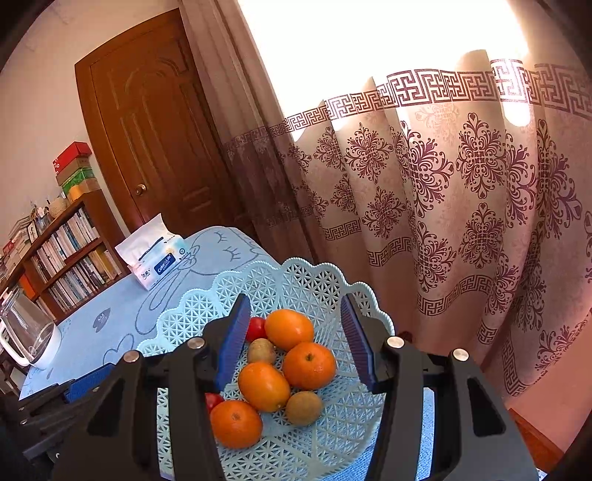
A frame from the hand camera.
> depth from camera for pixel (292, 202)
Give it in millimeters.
1038mm
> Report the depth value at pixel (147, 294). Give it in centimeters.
35.5cm
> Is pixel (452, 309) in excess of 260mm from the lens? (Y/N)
Y
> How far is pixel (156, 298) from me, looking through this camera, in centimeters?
33.3cm
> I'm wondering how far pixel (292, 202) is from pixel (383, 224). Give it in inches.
21.8in
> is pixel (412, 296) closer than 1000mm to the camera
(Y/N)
Y
